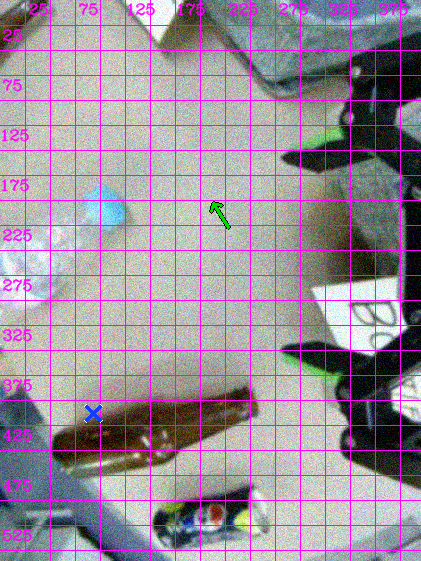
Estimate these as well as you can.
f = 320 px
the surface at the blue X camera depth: 26.4 cm
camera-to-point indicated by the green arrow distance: 23.1 cm
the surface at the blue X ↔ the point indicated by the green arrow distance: 21.3 cm
